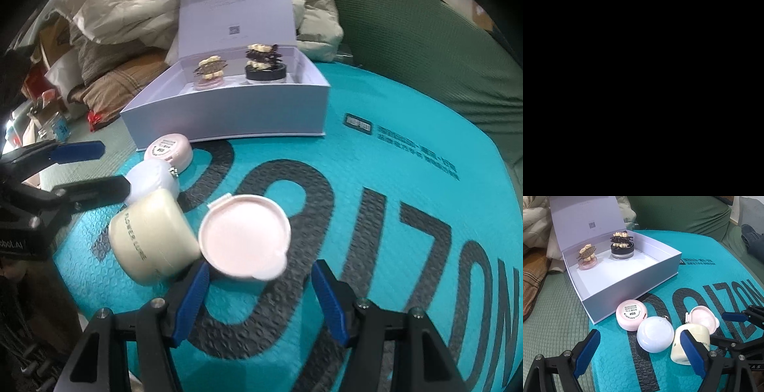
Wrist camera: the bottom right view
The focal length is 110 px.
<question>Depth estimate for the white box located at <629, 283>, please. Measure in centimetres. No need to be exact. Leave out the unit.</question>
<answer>17</answer>
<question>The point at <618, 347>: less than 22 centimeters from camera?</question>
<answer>yes</answer>
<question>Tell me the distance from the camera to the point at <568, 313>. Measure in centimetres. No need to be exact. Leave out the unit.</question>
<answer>18</answer>
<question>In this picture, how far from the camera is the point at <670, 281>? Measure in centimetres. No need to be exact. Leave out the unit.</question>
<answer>25</answer>
